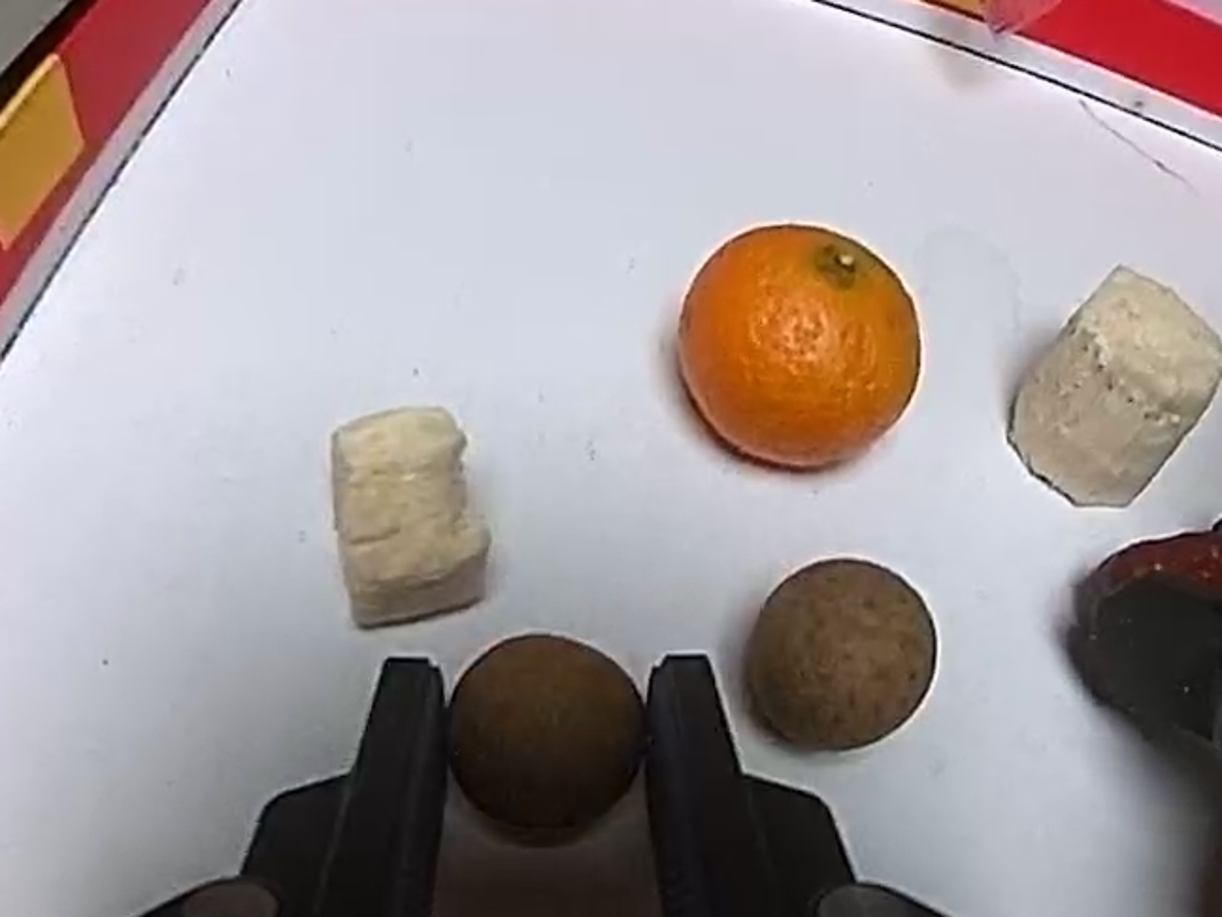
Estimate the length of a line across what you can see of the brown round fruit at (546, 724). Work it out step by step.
Actual size ≈ 2.3 cm
Opposite edges: (546, 634), (546, 848)
Size in the image = 848 - 634 = 214 px
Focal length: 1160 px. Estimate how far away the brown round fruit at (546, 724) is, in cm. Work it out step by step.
Distance = focal length * actual size / size in the image = 1160 * 2.3 / 214 = 12.5 cm
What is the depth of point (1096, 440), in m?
0.152
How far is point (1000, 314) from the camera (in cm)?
18.5
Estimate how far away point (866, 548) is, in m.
0.153
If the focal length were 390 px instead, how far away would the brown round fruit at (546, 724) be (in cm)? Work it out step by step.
Distance = focal length * actual size / size in the image = 390 * 2.3 / 214 = 4.2 cm
